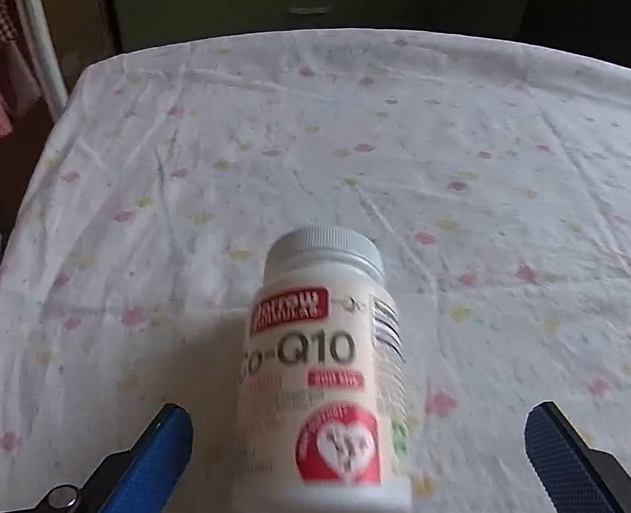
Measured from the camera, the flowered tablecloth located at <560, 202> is 7.9 inches away.
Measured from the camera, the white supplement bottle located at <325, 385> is 3.6 inches away.
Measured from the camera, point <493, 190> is 8.0 inches away.
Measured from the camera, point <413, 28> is 52.4 inches away.
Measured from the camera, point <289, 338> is 4.0 inches away.
